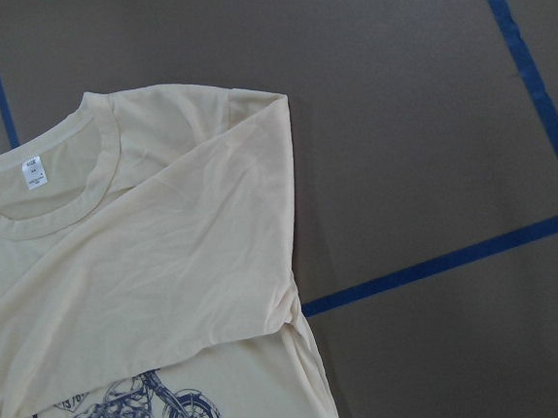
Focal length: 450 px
In this picture, how far from the camera is the point at (458, 246)? I need it in centimeters.

29 cm

In this picture, how far from the camera is the point at (554, 85)? I need it in centimeters.

27 cm

In this picture, how far from the camera is the point at (464, 377)? I need it in centimeters.

29 cm

In this picture, how far from the camera is the point at (442, 114)? I need it in centimeters.

30 cm

